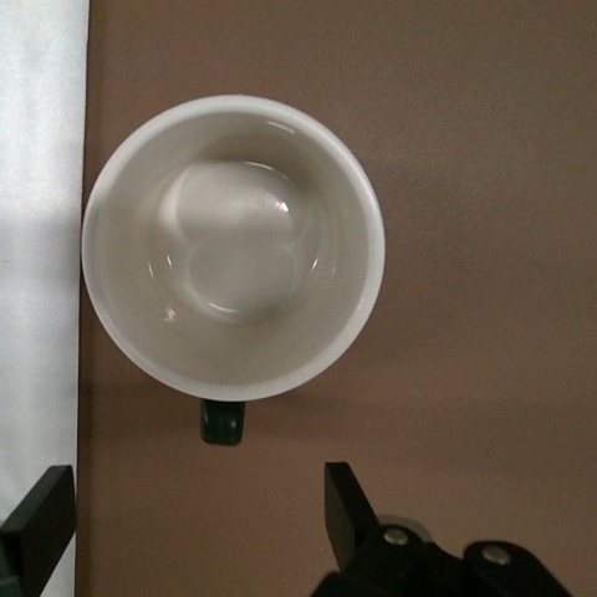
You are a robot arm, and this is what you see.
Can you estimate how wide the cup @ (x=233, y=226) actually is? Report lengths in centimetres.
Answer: 9.6 cm, roughly.
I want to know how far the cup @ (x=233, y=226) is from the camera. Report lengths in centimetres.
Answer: Close to 23.1 cm.
